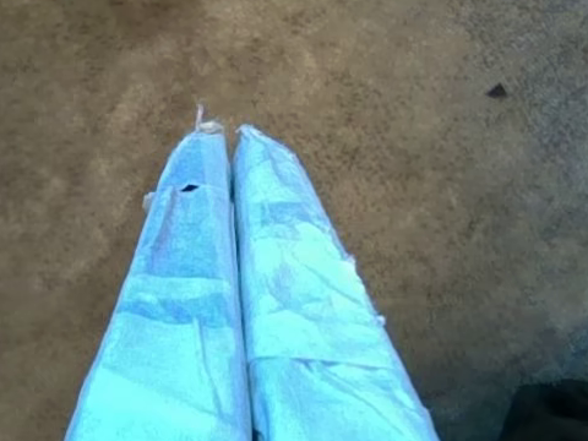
From the viewpoint of this photo, the point at (x=468, y=150) is 604 mm away.
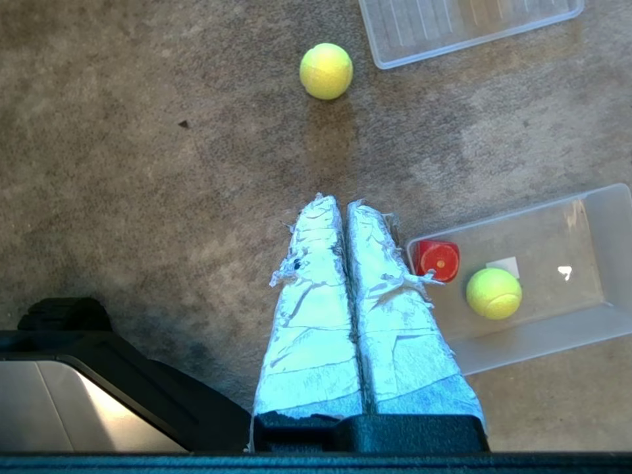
From the viewpoint of this photo, the loose tennis ball at (x=326, y=70) is 504 mm away.
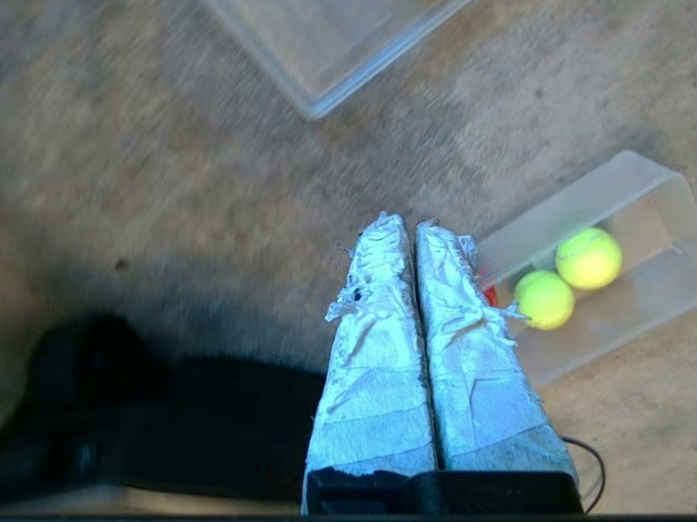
From the viewpoint of this photo, the point at (x=667, y=217) is 524 mm away.
